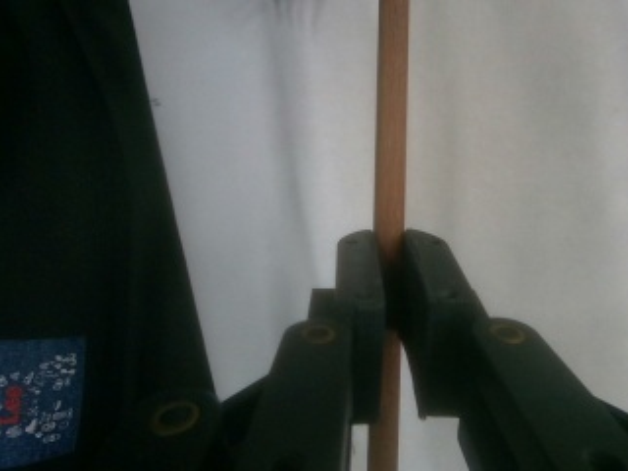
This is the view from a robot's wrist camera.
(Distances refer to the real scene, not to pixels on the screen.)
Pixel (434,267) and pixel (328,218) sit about 8.9 cm from each other.
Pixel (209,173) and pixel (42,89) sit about 8.2 cm from each other.
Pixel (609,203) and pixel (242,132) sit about 15.6 cm from each other.
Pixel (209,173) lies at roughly 16.2 cm from the camera.
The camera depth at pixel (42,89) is 18.2 cm.
